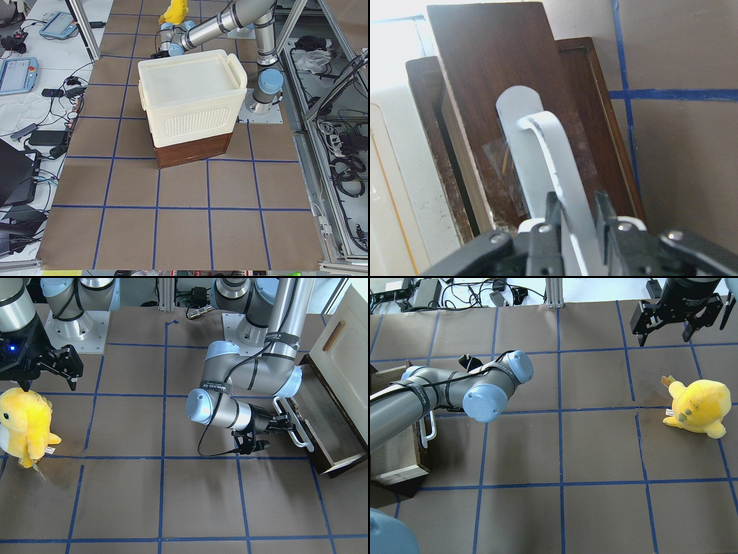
Input: For my depth test, please say which of pixel [555, 252] and pixel [463, 96] is the farther object.
Output: Pixel [463, 96].
Input: State how much farther from the camera pixel [579, 57] is than pixel [481, 164].
Output: About 6.1 in.
Input: Tell me how far into the scene the white bar at [549, 156] sits, measured from the camera.
Output: About 5.4 in.
Input: Find the distance between pixel [663, 60] and the camera.
Output: About 9.4 in.
Input: What's the distance to pixel [463, 257] from the camera position?
Output: About 3.6 in.
Input: Not the pixel distance, the real one: how far is pixel [542, 17] from the white bar at [549, 156]?
Output: About 3.8 in.
Input: Please tell me the depth of pixel [542, 17] as seen from the camera.
Output: About 6.9 in.
